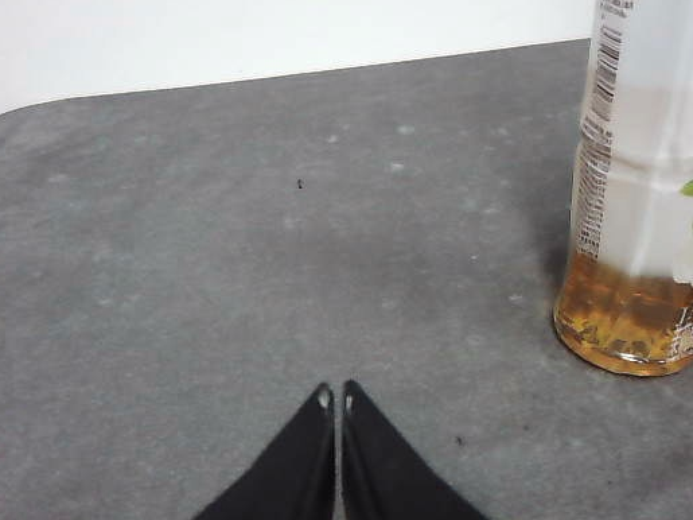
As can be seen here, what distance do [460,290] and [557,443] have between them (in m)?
0.11

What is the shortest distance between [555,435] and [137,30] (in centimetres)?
57.6

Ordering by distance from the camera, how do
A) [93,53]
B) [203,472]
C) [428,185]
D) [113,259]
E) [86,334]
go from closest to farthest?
[203,472], [86,334], [113,259], [428,185], [93,53]

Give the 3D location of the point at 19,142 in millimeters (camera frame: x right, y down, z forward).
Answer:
(-311, -112, 580)

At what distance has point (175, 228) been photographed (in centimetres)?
41.6

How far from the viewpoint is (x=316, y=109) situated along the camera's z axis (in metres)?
0.58

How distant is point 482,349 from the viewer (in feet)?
0.97

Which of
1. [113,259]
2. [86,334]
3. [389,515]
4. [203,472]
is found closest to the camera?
[389,515]

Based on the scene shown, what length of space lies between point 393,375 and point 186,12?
495mm

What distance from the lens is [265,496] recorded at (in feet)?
0.27

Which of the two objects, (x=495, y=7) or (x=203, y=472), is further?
(x=495, y=7)

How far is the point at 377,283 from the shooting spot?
34.5 centimetres

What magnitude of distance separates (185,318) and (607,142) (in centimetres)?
22.9

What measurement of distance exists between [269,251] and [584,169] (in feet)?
0.68

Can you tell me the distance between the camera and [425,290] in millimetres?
336

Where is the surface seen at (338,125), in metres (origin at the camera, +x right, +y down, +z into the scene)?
(-0.007, -0.119, 0.541)

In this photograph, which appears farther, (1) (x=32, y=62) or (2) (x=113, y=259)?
(1) (x=32, y=62)

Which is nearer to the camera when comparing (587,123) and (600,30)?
(600,30)

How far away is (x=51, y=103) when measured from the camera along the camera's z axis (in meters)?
0.67

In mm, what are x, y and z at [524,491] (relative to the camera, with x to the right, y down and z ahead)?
(66, 87, 232)

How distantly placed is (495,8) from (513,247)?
38.7 cm

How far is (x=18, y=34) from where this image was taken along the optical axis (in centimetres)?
62.7

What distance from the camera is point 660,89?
0.628 feet
